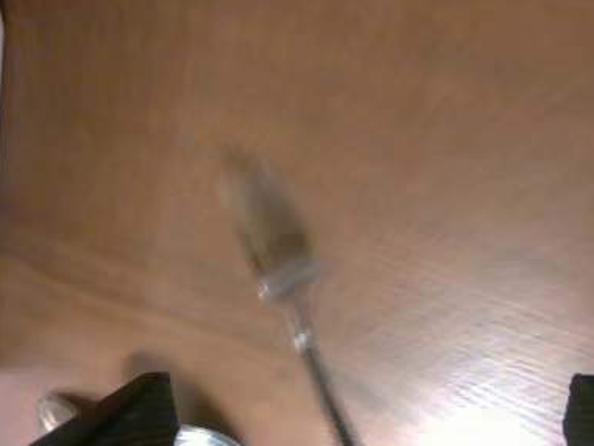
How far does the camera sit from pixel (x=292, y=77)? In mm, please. ~187 mm.
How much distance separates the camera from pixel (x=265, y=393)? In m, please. ~0.235 m.
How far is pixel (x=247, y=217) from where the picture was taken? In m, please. ~0.210 m.
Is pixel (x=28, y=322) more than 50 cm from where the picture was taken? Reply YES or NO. NO.
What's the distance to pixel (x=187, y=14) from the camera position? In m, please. ~0.192 m.
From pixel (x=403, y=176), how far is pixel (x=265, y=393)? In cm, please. ~11.9 cm.
